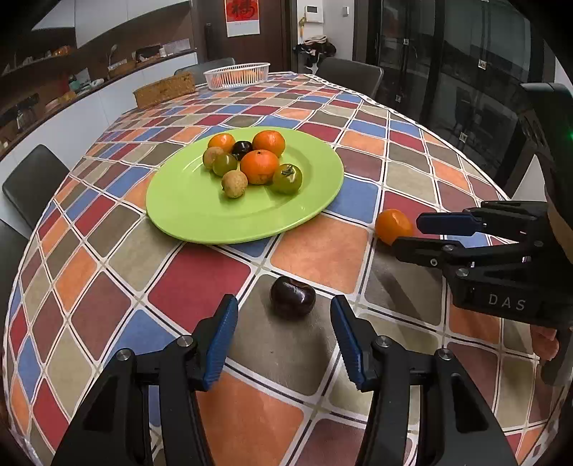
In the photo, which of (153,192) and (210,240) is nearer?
(210,240)

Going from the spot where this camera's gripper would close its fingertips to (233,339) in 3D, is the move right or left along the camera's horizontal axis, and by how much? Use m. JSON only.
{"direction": "left", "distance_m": 0.033}

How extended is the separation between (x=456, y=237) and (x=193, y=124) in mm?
483

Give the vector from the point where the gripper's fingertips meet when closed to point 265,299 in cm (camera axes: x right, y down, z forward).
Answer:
(-1.3, 0.4, 1.9)

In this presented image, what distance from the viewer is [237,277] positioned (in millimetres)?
161

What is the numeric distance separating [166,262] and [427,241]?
0.200m

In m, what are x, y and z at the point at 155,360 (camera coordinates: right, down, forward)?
(-0.051, 0.047, 0.068)

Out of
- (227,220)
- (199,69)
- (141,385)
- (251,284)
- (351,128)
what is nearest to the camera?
(141,385)

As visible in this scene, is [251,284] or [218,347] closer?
[218,347]

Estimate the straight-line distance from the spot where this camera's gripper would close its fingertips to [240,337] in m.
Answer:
0.038

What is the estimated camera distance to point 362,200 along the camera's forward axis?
0.699 ft

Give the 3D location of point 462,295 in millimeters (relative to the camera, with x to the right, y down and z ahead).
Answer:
(80, 23, 73)

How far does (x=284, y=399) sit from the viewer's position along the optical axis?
10.7 centimetres

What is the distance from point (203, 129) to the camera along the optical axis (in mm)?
355

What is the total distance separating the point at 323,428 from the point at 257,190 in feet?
0.688

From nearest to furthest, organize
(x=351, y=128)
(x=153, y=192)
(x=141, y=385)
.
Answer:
(x=141, y=385) < (x=153, y=192) < (x=351, y=128)

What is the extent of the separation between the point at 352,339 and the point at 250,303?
0.084m

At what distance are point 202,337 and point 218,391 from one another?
0.191ft

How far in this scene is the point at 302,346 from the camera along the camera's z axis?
12.8 centimetres

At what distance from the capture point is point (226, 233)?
0.541 feet

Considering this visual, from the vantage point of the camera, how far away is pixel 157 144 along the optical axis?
336 mm

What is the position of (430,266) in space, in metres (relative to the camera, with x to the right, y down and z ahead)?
(0.091, 0.014, 0.115)

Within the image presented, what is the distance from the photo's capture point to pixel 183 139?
0.333 m

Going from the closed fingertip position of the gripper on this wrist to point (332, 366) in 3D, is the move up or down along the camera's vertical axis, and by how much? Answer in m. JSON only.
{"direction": "down", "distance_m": 0.041}

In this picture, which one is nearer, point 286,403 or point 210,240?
point 286,403

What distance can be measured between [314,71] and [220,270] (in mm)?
2189

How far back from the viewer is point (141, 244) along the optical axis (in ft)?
0.604
